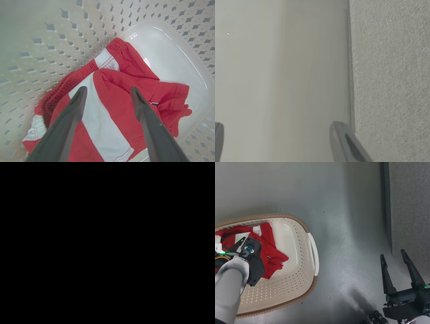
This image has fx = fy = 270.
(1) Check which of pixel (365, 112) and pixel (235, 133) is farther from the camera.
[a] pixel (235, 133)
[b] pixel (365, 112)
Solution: [a] pixel (235, 133)
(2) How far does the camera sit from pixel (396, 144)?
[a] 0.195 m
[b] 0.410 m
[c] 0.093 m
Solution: [a] 0.195 m
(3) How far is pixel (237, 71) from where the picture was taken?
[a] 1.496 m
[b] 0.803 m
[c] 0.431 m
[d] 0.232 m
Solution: [c] 0.431 m
